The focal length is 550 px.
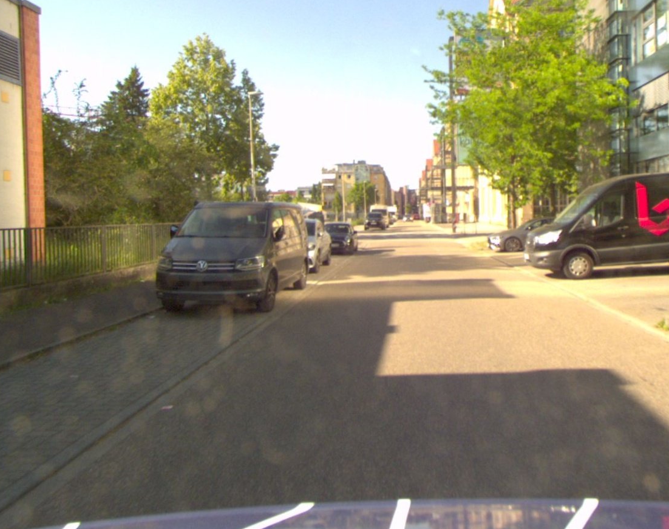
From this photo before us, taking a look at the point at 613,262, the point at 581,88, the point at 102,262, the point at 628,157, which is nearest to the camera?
the point at 613,262

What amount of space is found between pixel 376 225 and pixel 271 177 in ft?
34.2

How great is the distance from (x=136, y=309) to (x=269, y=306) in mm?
2739

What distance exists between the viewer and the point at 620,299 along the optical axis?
33.0 feet

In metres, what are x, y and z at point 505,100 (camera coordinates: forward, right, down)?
(22.95, 7.63, -7.19)

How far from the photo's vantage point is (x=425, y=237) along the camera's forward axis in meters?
36.9

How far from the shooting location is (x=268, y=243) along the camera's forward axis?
32.8 feet

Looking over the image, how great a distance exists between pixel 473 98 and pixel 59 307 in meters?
18.6

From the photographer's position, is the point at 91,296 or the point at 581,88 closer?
the point at 91,296

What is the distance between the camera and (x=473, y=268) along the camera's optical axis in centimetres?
1688

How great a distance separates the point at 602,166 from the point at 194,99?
25915 mm

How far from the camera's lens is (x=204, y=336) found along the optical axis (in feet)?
28.4

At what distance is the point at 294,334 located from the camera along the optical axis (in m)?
8.50

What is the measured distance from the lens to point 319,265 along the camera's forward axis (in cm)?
1664

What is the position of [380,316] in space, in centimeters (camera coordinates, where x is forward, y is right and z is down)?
(959, 90, 87)

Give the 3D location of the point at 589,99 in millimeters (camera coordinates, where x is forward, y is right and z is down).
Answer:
(25011, 12555, -8027)

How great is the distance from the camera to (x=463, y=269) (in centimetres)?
1641

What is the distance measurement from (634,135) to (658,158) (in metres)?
2.46

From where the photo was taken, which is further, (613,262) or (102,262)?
(102,262)

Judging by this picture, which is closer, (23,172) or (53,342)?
(53,342)

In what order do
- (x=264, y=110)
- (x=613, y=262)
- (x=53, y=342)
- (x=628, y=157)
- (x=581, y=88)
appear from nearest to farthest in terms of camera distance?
(x=53, y=342), (x=613, y=262), (x=581, y=88), (x=628, y=157), (x=264, y=110)

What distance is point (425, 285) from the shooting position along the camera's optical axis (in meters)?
13.1

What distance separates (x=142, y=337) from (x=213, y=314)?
2074 mm
